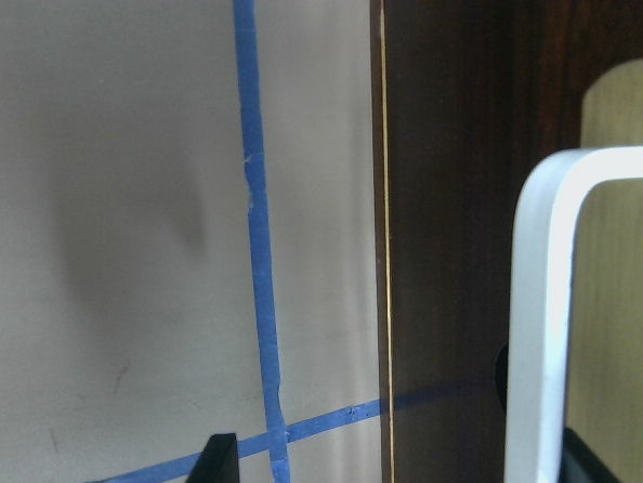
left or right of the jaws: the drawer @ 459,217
Right.
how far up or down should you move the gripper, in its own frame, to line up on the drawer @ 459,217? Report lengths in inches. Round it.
Up by 3 inches.
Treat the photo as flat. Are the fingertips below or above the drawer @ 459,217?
Below.
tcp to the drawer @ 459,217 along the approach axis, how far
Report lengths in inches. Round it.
2 inches.
